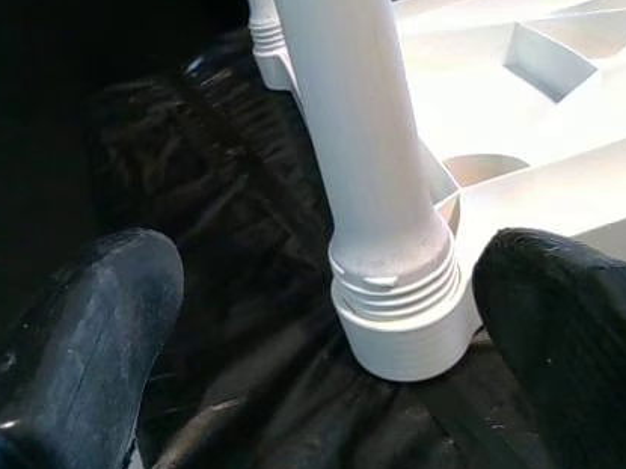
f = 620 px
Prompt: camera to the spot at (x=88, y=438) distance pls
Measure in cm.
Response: About 6.8 centimeters.

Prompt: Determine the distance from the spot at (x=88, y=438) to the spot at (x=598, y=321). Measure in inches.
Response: About 2.3 inches.

